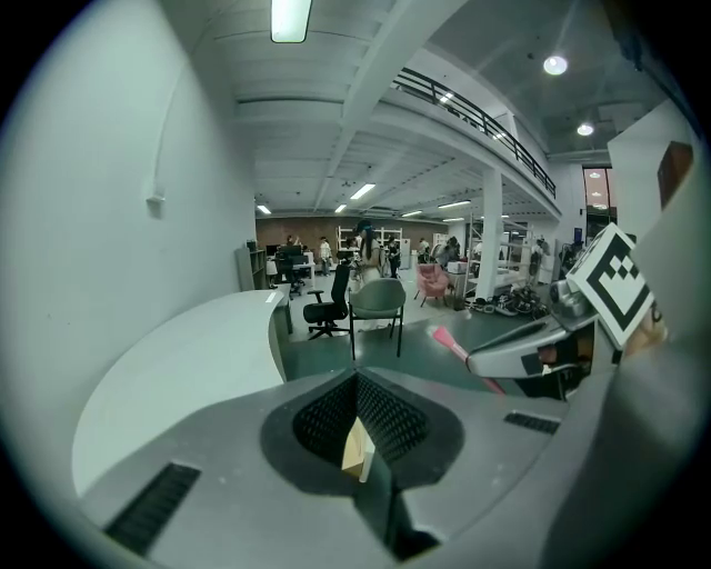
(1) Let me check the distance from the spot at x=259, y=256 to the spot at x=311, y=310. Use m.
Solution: 0.96
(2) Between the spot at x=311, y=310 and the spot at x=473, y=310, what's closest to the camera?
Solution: spot at x=311, y=310
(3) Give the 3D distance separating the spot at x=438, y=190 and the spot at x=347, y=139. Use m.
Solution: 3.61
